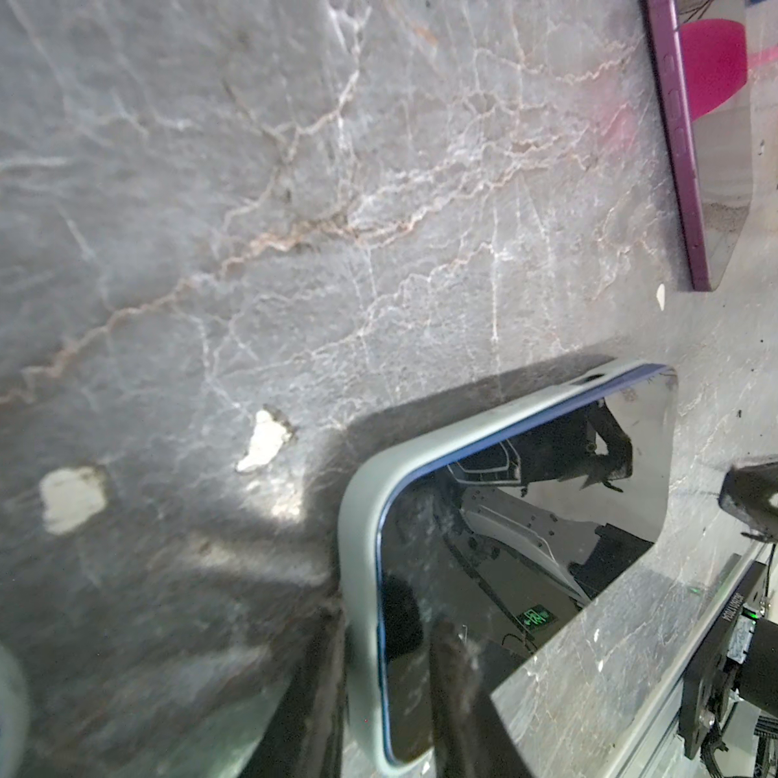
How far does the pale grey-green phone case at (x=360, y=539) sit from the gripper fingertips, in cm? About 2.4cm straight-line.
